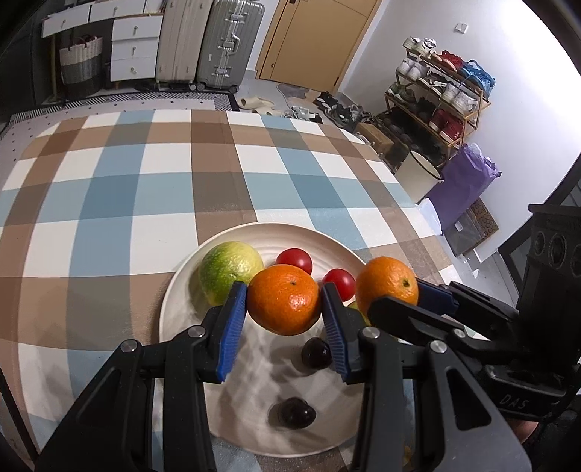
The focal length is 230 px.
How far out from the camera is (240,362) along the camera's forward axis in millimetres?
151

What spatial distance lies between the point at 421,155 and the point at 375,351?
1.551 metres

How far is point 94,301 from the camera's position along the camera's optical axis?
13.1 centimetres

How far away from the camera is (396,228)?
328 mm

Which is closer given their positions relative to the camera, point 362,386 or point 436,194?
point 362,386

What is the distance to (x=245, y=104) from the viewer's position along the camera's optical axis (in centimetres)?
129.4

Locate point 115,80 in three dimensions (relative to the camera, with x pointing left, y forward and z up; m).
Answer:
(1.202, 0.969, 1.061)

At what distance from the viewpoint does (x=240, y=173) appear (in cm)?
27.8

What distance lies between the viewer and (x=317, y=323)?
0.192 m

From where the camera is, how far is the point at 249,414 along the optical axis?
0.419ft

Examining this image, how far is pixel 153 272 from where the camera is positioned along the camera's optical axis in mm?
169

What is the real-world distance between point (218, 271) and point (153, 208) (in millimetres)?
120

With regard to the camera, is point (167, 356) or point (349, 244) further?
point (349, 244)

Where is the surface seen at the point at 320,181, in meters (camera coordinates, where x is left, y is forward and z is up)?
(-0.044, 0.327, 0.078)

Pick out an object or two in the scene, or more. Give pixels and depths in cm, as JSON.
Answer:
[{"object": "checked tablecloth", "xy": [140, 181], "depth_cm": 21.5}, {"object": "white plate", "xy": [176, 304], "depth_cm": 14.5}, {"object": "green-yellow citrus", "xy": [231, 267], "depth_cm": 14.6}]

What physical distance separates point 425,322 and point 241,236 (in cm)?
15.5

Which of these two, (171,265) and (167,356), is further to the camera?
(171,265)

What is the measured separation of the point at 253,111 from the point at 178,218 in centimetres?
130.6
